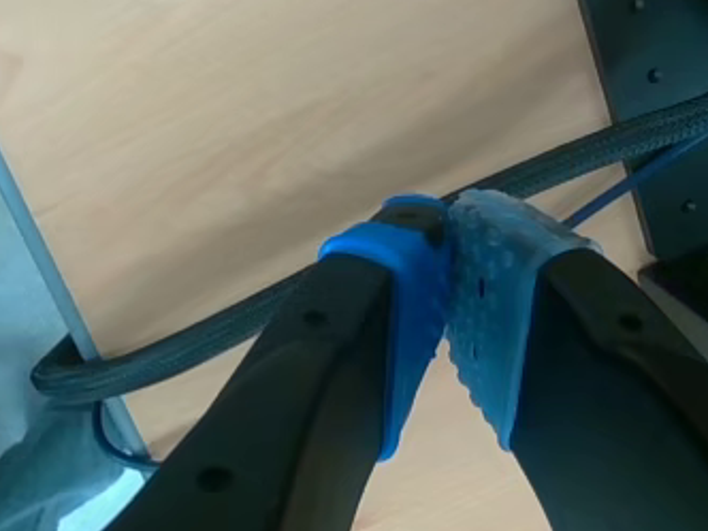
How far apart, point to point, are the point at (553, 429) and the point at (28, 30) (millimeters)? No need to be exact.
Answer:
About 279 millimetres
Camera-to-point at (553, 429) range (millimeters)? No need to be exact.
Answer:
About 103 millimetres
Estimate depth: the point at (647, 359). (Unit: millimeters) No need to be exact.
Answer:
About 84 millimetres
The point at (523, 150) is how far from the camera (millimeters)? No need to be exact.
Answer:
About 351 millimetres
